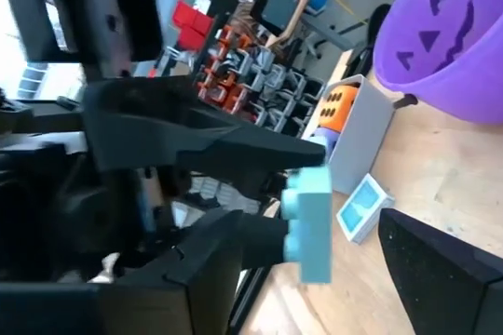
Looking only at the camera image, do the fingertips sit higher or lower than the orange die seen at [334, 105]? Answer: lower
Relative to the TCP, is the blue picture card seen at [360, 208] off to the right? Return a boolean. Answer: true
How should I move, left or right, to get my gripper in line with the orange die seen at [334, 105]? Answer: right
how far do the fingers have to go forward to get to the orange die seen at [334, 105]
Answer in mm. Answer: 437 mm
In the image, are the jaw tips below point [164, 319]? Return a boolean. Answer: false
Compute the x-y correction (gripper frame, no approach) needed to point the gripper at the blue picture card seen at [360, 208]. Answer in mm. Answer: right by 109 mm / down by 161 mm
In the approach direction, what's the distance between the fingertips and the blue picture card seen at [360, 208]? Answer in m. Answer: 0.313 m
